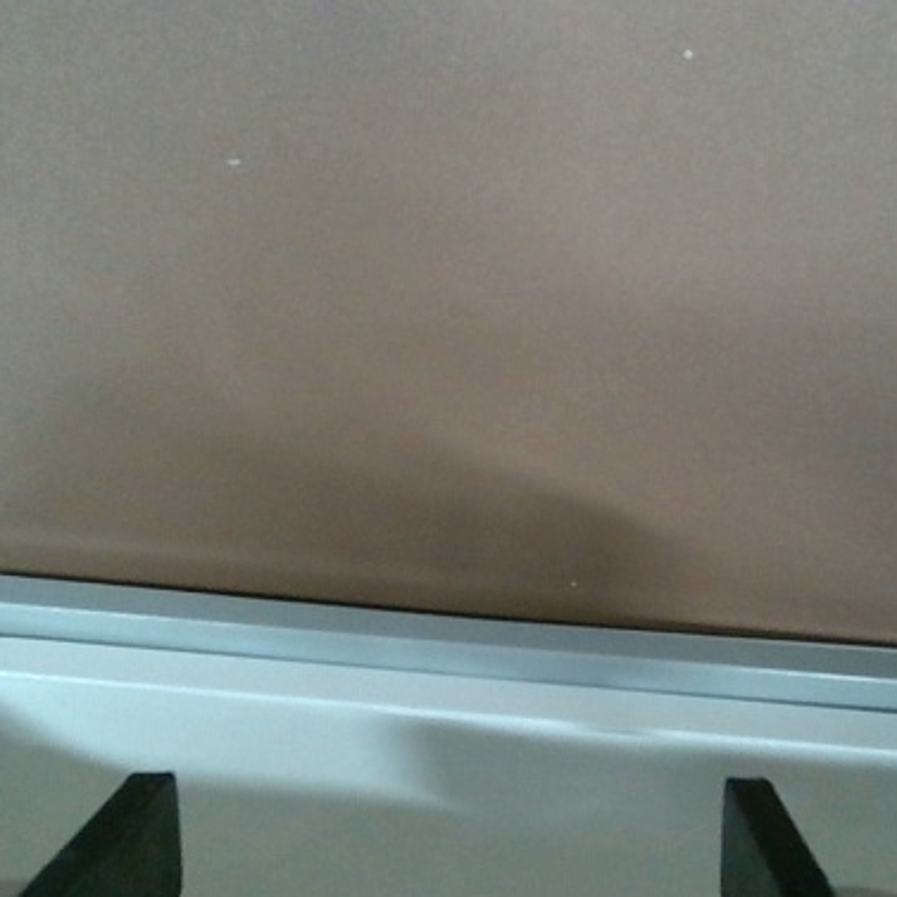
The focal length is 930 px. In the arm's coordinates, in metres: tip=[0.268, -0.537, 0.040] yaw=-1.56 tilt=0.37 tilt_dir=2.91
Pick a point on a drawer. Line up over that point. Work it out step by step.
Drawer: pixel (505, 719)
Where the gripper would land: (467, 744)
Gap right in the picture ≈ 0.008 m
Gap up in the picture ≈ 0.006 m
Picture right, in the arm's axes = (cos(yaw), sin(yaw)) = (cos(-1.56), sin(-1.56)) = (0.011, -1.000)
Picture up, in the arm's axes = (-sin(yaw), cos(yaw)) = (1.000, 0.011)
Move = gap right × picture right + gap up × picture up = 0.008 × (0.011, -1.000) + 0.006 × (1.000, 0.011) = (0.006, -0.008) m
New position = tip + move = (0.268, -0.537) + (0.006, -0.008) = (0.274, -0.545) m
Length of the move = √(0.006² + (-0.008)²) = 0.010 m
Already lined up (within 0.02 m)? 0.010 < 0.02, so yes
